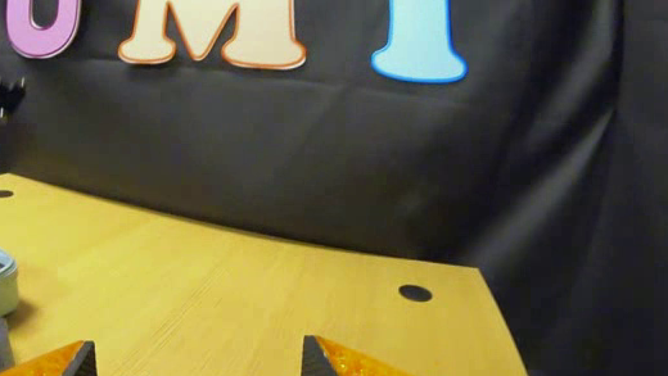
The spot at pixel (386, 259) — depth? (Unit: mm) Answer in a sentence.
From the viewpoint of this photo, the spot at pixel (386, 259) is 732 millimeters away.

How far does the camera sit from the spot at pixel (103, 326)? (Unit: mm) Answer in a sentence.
The z-distance from the camera to the spot at pixel (103, 326) is 395 millimeters.

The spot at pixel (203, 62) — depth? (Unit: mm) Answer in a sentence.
The spot at pixel (203, 62) appears at a camera distance of 696 millimeters.

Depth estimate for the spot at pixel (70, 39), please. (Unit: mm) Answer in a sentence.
In this image, the depth of the spot at pixel (70, 39) is roughly 648 millimeters.

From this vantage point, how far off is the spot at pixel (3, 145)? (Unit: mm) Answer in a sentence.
The spot at pixel (3, 145) is at a depth of 721 millimeters.

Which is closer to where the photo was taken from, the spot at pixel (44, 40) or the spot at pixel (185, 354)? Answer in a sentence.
Measured from the camera, the closer of the spot at pixel (44, 40) and the spot at pixel (185, 354) is the spot at pixel (185, 354).

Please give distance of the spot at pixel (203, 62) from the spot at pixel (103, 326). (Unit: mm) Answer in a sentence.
The real-world distance between the spot at pixel (203, 62) and the spot at pixel (103, 326) is approximately 545 millimeters.

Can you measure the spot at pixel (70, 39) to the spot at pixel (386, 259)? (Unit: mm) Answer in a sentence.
The Euclidean distance from the spot at pixel (70, 39) to the spot at pixel (386, 259) measures 786 millimeters.

